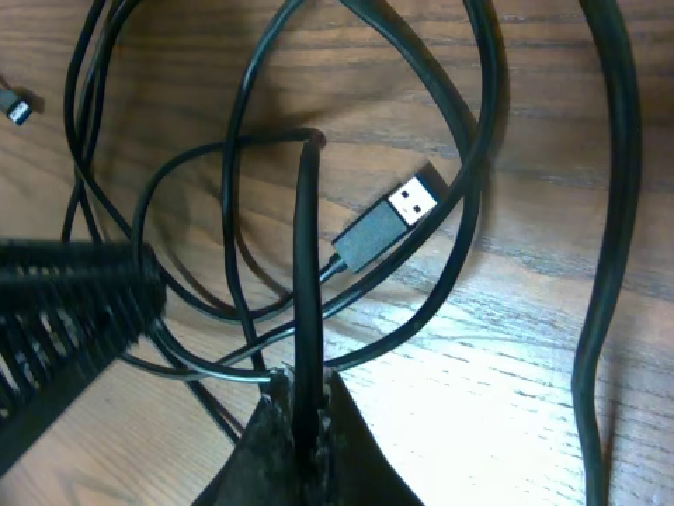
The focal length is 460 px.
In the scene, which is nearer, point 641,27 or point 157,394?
point 641,27

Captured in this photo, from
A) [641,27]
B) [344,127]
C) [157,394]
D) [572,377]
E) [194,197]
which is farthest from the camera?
[157,394]

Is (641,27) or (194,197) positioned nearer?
(641,27)

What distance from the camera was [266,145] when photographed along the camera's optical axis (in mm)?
179

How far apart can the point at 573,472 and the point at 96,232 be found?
242 mm

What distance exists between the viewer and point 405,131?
15.1 cm

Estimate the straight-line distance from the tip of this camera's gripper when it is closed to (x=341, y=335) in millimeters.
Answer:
84

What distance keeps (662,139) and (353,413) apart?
4.16 inches

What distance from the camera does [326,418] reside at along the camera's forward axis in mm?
73

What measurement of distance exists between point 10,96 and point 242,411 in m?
0.233

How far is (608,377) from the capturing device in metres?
0.136

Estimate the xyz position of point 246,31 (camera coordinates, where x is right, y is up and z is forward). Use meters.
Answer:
(-0.035, 0.086, 0.173)

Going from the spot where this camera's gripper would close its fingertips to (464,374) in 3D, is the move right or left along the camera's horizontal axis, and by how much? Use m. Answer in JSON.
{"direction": "right", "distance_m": 0.051}

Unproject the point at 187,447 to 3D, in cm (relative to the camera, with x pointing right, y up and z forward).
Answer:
(-8.2, -10.6, 24.2)

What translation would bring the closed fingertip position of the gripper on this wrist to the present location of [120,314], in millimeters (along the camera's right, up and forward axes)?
(-59, 16, 41)

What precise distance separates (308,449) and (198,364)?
15.2 cm

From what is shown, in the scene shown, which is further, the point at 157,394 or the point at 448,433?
the point at 157,394

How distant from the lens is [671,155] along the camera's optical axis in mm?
120

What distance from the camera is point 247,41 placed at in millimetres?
174

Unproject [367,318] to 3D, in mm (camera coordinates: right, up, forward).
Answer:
(11, -24, 172)

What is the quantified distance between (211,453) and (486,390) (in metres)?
0.151

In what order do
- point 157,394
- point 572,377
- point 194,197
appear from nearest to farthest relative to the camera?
point 572,377
point 194,197
point 157,394

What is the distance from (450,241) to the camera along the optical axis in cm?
15.1

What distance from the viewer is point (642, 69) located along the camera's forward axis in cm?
11.9

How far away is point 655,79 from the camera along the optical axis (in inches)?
4.67

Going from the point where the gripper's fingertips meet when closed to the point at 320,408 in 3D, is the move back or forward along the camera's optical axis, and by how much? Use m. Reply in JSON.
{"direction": "back", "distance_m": 0.018}

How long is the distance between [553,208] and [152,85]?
0.175 metres
